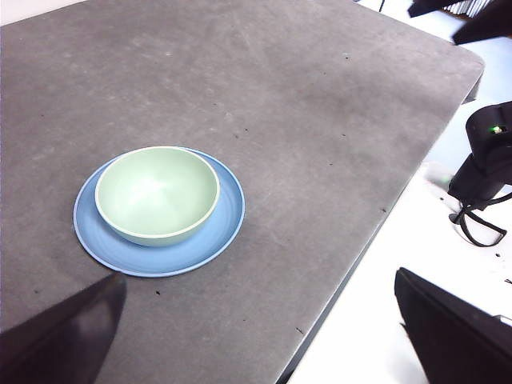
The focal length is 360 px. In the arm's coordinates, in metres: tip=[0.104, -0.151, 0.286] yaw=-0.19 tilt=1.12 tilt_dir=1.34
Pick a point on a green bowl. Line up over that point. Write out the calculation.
Green bowl: at (157, 194)
Going straight down, the gripper lands: below the picture
Error right in the picture ≈ -0.122 m
Error up in the picture ≈ 0.270 m
Picture right, in the arm's axes = (cos(yaw), sin(yaw)) = (cos(-0.19), sin(-0.19)) = (0.982, -0.189)
Picture up, in the arm's axes = (-sin(yaw), cos(yaw)) = (0.189, 0.982)
Move = error right · picture right + error up · picture up = -0.122 · (0.982, -0.189) + 0.270 · (0.189, 0.982) = (-0.069, 0.288) m
Goal = tip + move = (0.104, -0.151) + (-0.069, 0.288) = (0.035, 0.137) m
Length of the move = √((-0.069)² + 0.288²) = 0.296 m
Lined up to begin with (within 0.02 m)? 0.296 ≥ 0.02, so no
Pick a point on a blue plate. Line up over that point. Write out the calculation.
Blue plate: at (129, 258)
Going straight down, the gripper lands: below the picture
Error right in the picture ≈ -0.134 m
Error up in the picture ≈ 0.170 m
Picture right, in the arm's axes = (cos(yaw), sin(yaw)) = (cos(-0.19), sin(-0.19)) = (0.982, -0.189)
Picture up, in the arm's axes = (-sin(yaw), cos(yaw)) = (0.189, 0.982)
Move = error right · picture right + error up · picture up = -0.134 · (0.982, -0.189) + 0.170 · (0.189, 0.982) = (-0.099, 0.192) m
Goal = tip + move = (0.104, -0.151) + (-0.099, 0.192) = (0.005, 0.041) m
Length of the move = √((-0.099)² + 0.192²) = 0.216 m
Lined up to begin with (within 0.02 m)? 0.216 ≥ 0.02, so no
